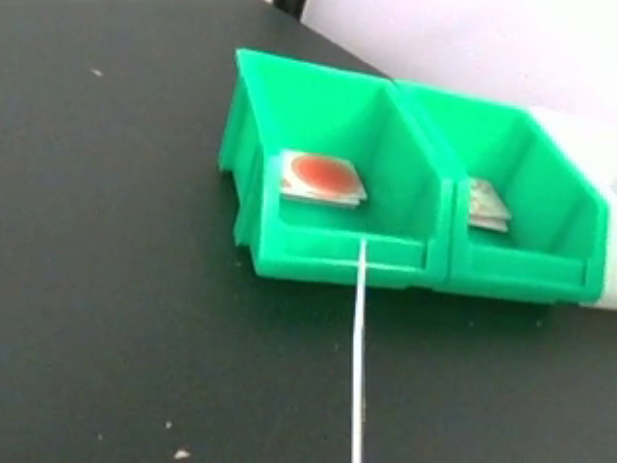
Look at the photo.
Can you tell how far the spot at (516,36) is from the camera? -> The spot at (516,36) has a depth from the camera of 78.5 cm.
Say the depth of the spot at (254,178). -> The distance from the camera to the spot at (254,178) is 45.9 cm.
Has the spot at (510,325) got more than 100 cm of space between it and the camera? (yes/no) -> no
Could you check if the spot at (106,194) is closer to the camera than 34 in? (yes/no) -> yes
